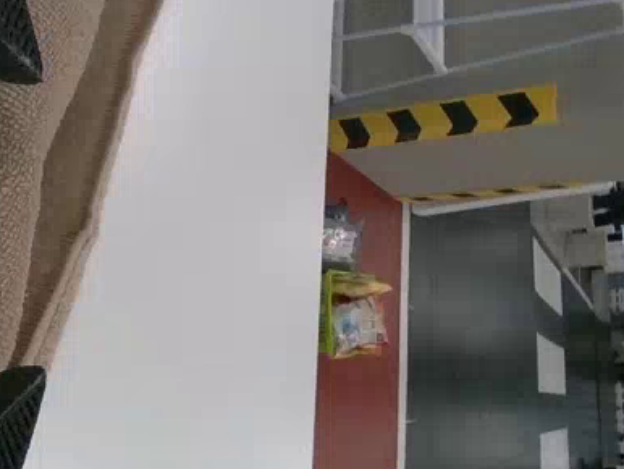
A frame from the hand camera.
Let me know whether pixel (372, 4) is farther from the camera than 1 m.
(a) No
(b) Yes
(b) Yes
What is the true 3D distance from pixel (615, 80) to pixel (256, 388)?
(a) 0.98 m
(b) 0.52 m
(c) 1.85 m
(c) 1.85 m
how about pixel (615, 80), is it farther than 1 m from the camera
(a) Yes
(b) No
(a) Yes
